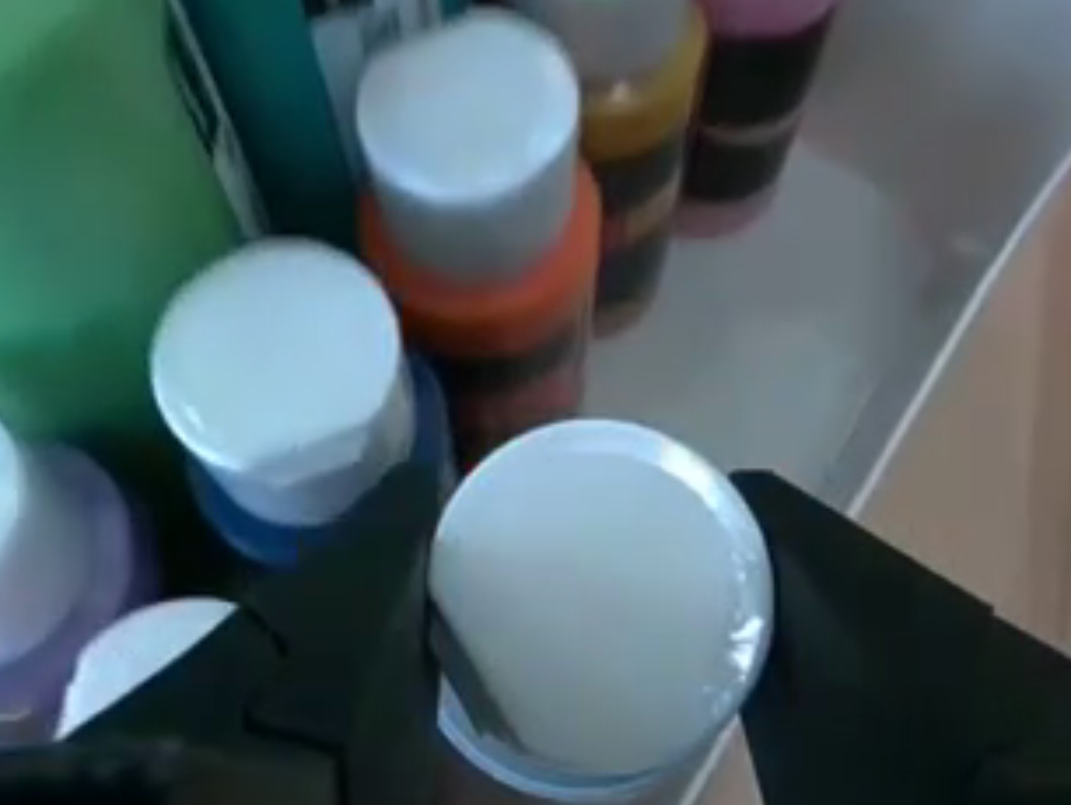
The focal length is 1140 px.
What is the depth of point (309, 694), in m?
0.064
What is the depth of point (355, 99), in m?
0.148
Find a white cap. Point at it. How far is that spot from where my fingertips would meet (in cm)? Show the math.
Where the fingertips would meet: at (580, 517), depth ≈ 11.0 cm
White cap: at (596, 596), depth ≈ 8.9 cm
Ahead = object depth - fingertip depth = 8.9 - 11.0 = -2.1 cm
Right of the fingertips ≈ -0.1 cm
Down from the fingertips ≈ 0.3 cm
Distance = sqrt(ahead^2 + right^2 + down^2) = sqrt((-2.1)^2 + (-0.1)^2 + 0.3^2) = 2.1 cm
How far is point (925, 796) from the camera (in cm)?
6.5
